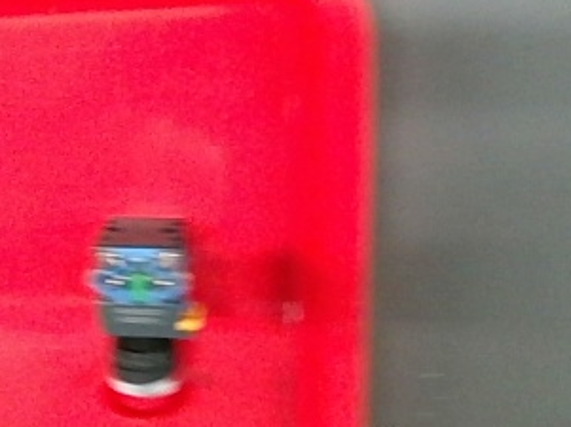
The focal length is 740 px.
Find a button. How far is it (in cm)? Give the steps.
Pixel: (143, 308)
Edge pixels: (131, 218), (165, 397)
Size in pixels = sqrt((165 - 131)^2 + (397 - 218)^2) = 182 px
Real size ≈ 7.3 cm
Distance from the camera = focal length * real size / size in pixels = 740 * 7.3 / 182 = 29.7 cm
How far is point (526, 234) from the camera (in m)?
0.296
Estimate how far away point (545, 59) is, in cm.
27.0
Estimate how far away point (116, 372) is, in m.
0.295
